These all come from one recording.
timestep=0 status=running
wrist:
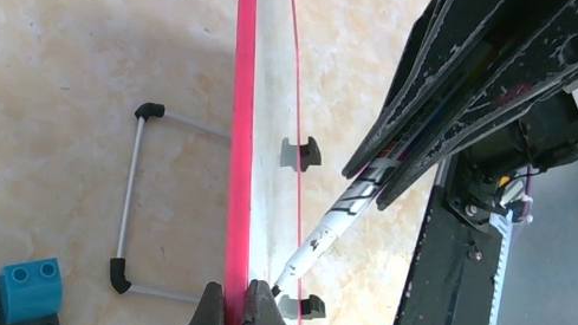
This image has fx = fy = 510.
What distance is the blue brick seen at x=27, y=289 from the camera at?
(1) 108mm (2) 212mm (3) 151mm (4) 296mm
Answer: (4)
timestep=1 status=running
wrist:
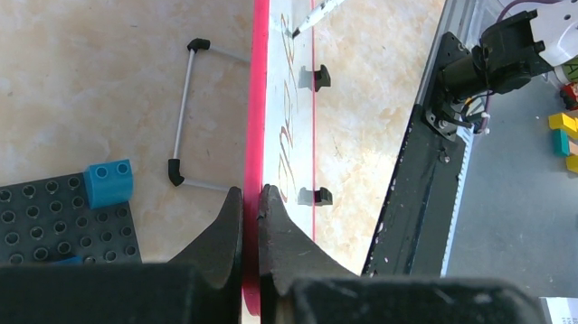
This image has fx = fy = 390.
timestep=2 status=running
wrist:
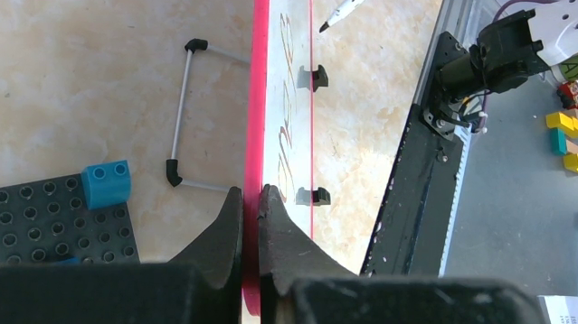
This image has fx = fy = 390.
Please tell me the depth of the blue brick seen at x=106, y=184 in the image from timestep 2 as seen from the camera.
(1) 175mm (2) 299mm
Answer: (2)
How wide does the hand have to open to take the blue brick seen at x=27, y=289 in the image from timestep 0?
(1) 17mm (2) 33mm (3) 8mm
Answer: (2)
